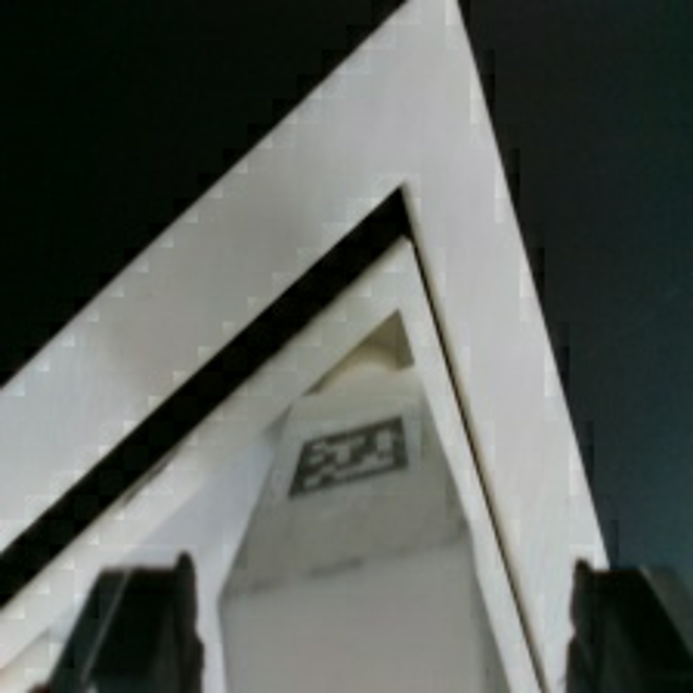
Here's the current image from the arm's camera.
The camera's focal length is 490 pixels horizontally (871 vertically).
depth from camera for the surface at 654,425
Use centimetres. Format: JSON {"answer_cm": 14.1}
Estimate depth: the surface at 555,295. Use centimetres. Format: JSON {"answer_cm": 13.9}
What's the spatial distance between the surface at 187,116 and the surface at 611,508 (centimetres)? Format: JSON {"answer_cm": 13.8}
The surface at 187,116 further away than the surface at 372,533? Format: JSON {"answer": true}
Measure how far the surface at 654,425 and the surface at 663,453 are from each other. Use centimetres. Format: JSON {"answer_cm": 0.6}
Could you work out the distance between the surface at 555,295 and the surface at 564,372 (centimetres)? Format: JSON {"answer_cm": 1.3}
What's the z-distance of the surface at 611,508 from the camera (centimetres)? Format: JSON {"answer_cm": 14.3}
